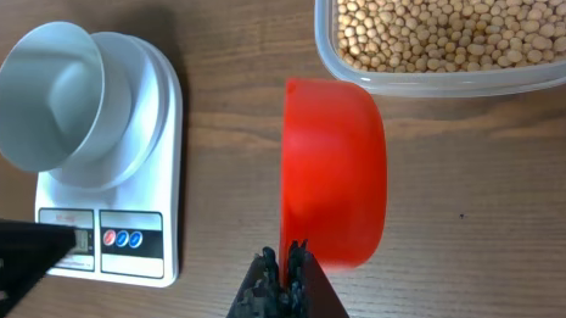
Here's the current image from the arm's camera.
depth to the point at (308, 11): 32 centimeters
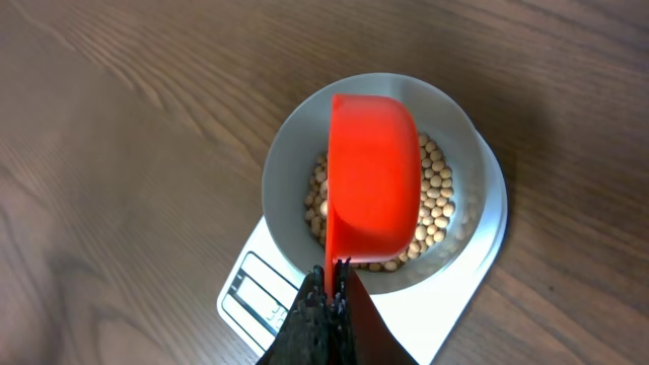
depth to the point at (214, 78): 35 centimeters
